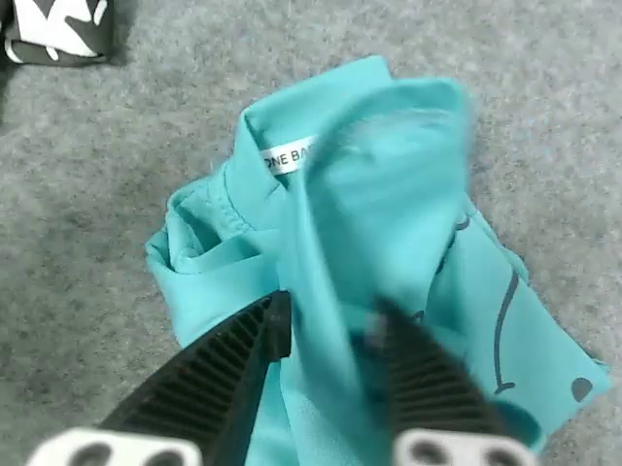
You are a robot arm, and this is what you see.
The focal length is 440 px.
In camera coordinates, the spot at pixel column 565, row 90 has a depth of 189 millimeters.
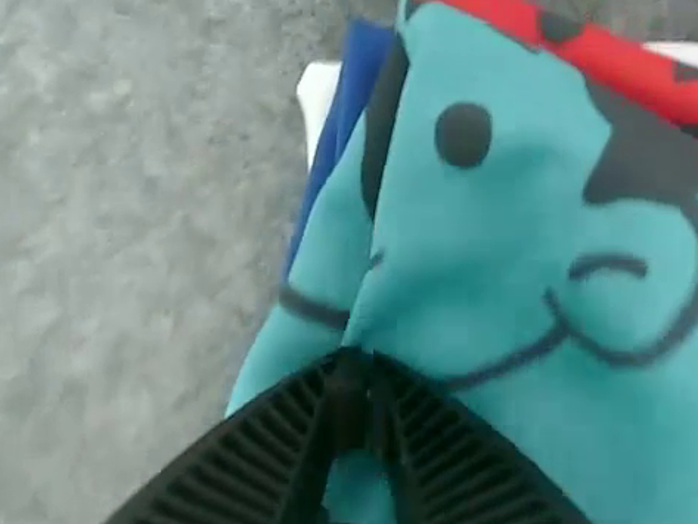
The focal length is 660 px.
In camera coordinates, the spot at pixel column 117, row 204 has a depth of 175 millimeters.
